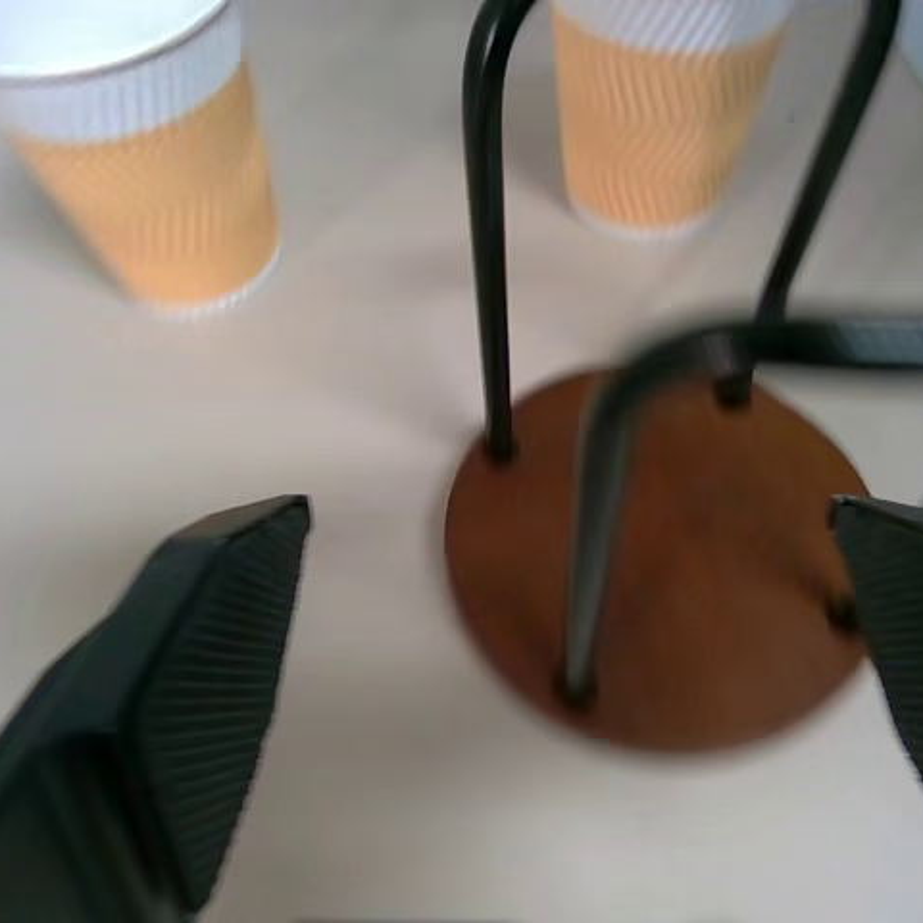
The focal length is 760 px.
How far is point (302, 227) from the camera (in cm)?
26.1
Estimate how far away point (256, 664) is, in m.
0.081
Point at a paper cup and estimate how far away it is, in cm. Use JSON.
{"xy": [664, 77], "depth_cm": 20.2}
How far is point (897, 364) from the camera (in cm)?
6.9
